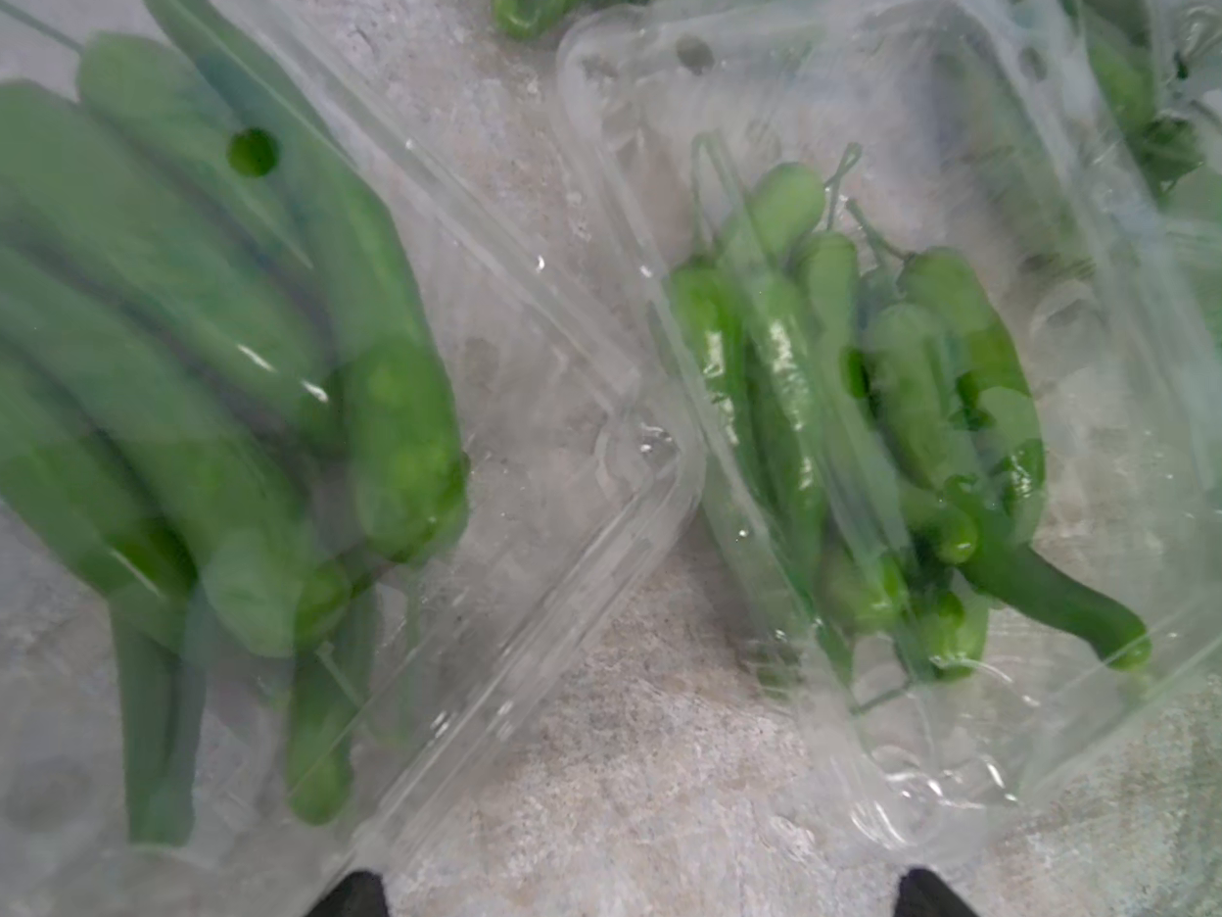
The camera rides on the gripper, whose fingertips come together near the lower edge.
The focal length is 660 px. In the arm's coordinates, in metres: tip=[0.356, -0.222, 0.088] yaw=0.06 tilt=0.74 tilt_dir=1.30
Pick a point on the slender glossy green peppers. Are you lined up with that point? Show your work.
Slender glossy green peppers: at (786, 401)
Spot straight below the gripper: (561, 807)
Offset right in the image ≈ 0.048 m
Offset up in the image ≈ 0.090 m
Image right, in the arm's axes = (cos(yaw), sin(yaw)) = (cos(0.06), sin(0.06)) = (0.998, 0.060)
Image up, in the arm's axes = (-sin(yaw), cos(yaw)) = (-0.060, 0.998)
Move = offset right * image right + offset up * image up = 0.048 * (0.998, 0.060) + 0.090 * (-0.060, 0.998) = (0.043, 0.093) m
New position = tip + move = (0.356, -0.222) + (0.043, 0.093) = (0.399, -0.129) m
Length of the move = sqrt(0.043^2 + 0.093^2) = 0.102 m
Lined up (within 0.02 m)? 0.102 >= 0.02, so no
